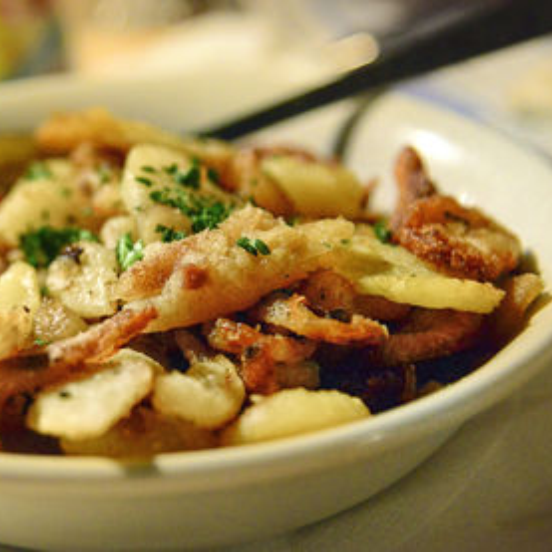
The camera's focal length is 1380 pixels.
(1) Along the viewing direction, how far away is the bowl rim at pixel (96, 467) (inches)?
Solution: 9 inches
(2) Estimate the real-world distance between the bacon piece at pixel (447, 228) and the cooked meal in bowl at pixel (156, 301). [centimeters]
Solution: 7 centimeters
